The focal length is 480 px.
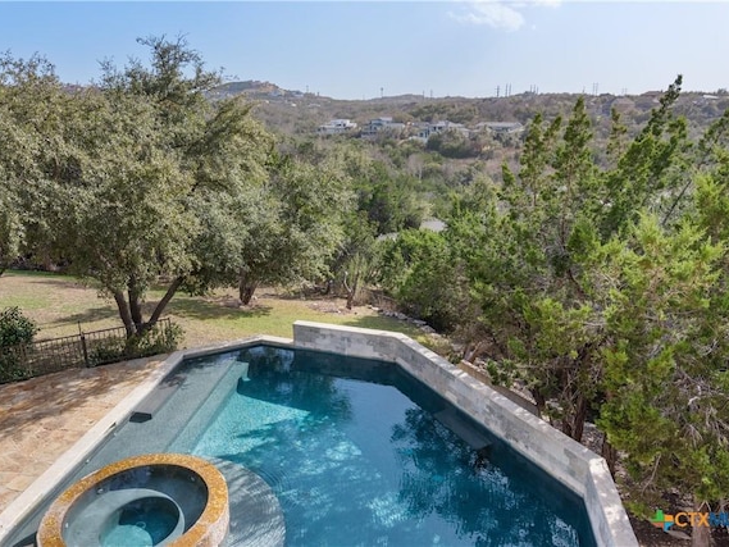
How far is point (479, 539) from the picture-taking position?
724 centimetres

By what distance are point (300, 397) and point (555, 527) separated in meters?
6.21

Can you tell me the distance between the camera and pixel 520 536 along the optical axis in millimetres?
7331

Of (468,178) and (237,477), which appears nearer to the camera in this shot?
(237,477)

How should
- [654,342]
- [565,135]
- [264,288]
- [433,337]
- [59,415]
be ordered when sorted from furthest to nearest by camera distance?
[264,288], [433,337], [59,415], [565,135], [654,342]

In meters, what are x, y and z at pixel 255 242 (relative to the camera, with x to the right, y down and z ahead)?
(-3.57, -1.01, 15.76)

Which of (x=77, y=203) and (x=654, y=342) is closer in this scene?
(x=654, y=342)

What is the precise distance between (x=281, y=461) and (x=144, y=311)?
10.3 meters

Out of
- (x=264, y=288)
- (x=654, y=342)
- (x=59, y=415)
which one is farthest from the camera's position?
(x=264, y=288)

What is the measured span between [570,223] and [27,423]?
34.5 ft

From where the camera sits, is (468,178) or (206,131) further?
(468,178)

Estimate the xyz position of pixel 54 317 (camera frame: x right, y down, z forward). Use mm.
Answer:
(-10251, 1439, 15714)

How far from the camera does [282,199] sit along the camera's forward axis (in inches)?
712

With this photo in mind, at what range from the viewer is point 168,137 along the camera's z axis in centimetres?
1203

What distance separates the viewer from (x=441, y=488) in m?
8.39

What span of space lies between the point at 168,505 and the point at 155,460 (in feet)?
2.96

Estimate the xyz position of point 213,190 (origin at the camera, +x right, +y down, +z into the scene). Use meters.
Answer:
(-4.37, -2.40, 13.86)

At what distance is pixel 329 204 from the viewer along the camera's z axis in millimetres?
18797

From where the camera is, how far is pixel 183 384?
11537 millimetres

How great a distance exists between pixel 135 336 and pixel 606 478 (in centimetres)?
1098

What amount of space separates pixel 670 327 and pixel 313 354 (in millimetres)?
9525

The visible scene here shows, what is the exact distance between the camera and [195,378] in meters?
12.0

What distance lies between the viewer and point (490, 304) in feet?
29.0
